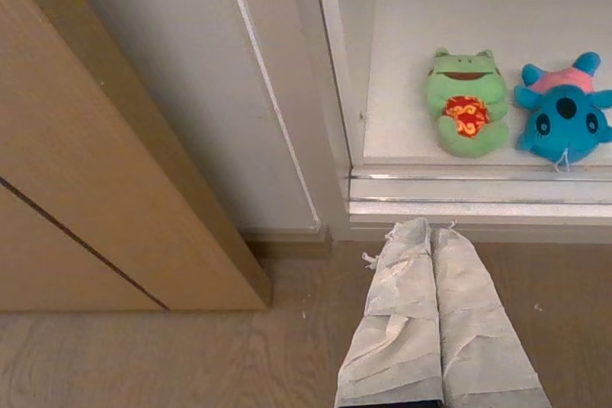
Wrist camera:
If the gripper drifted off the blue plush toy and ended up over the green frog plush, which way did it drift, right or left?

left

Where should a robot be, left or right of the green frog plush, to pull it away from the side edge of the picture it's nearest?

left

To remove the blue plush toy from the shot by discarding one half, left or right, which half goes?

right

